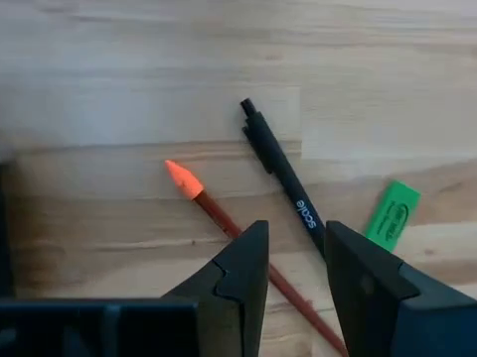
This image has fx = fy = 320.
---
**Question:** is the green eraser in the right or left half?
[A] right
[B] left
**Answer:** [A] right

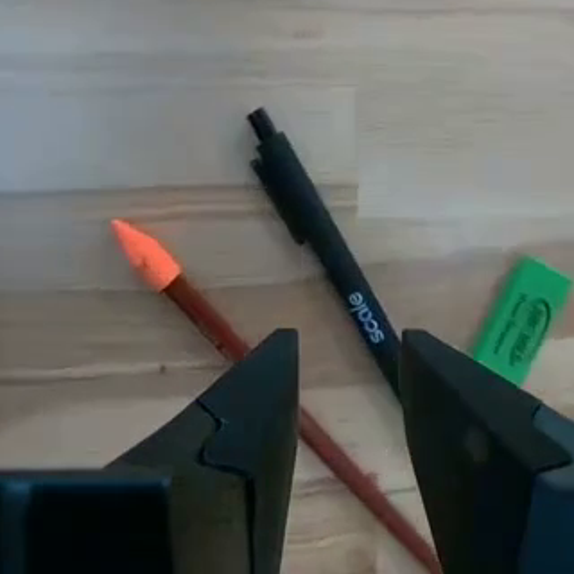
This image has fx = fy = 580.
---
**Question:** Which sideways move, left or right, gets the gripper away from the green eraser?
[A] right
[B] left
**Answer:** [B] left

